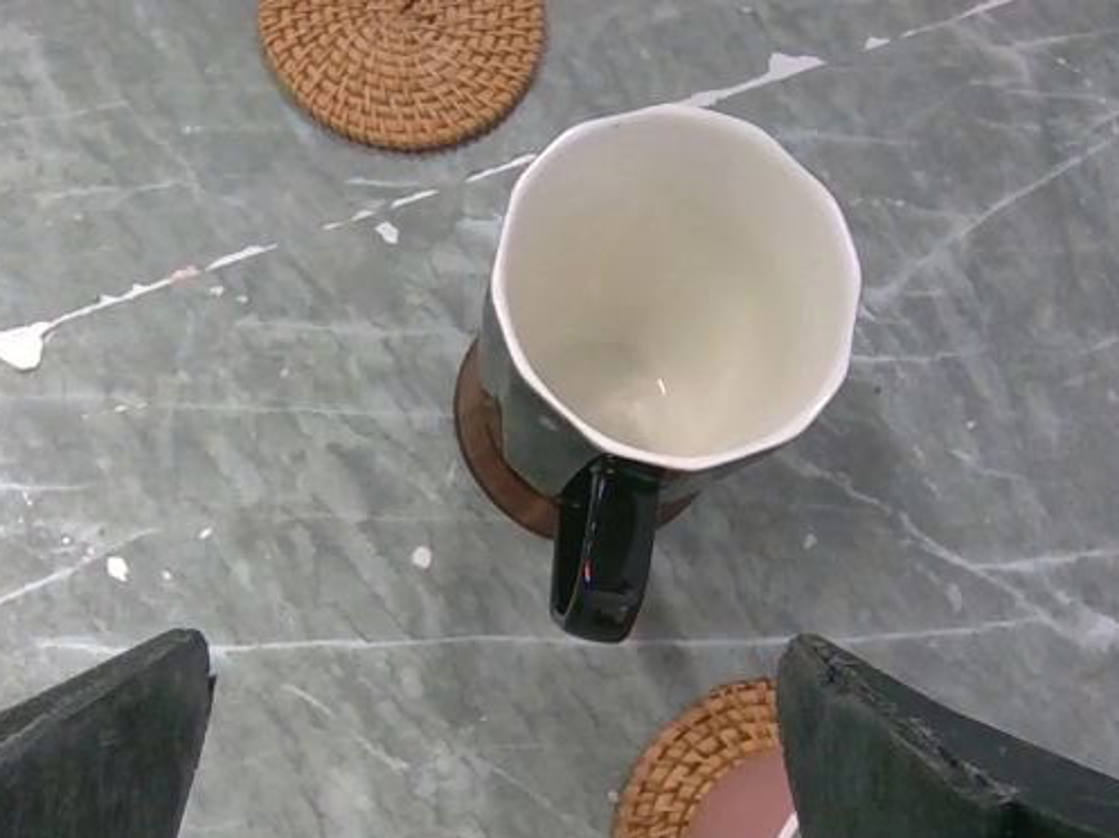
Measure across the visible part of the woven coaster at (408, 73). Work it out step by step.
Actual span ~ 8.9 cm
Edges: (275, 75), (532, 75)
Apparent span = 532 - 275 = 257 px
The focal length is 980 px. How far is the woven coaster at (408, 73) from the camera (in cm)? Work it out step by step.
Distance from the camera = focal length * actual span / apparent span = 980 * 8.9 / 257 = 33.9 cm
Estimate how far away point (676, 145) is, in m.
0.225
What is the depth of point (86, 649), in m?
0.300
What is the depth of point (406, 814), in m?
0.303
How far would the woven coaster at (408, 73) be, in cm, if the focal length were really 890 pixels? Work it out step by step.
Distance from the camera = focal length * actual span / apparent span = 890 * 8.9 / 257 = 30.8 cm
